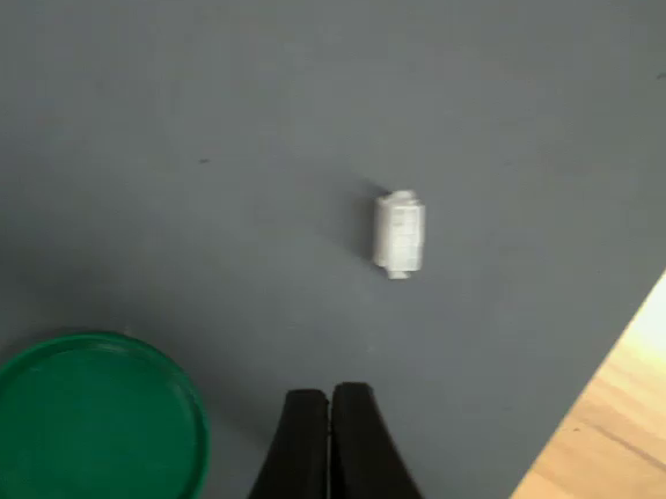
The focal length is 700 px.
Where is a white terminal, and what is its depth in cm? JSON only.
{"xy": [400, 211], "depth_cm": 24.5}
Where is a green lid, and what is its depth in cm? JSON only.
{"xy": [88, 431], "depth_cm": 26.5}
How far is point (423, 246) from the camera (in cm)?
26.7
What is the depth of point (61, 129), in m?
0.249
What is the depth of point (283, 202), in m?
0.259
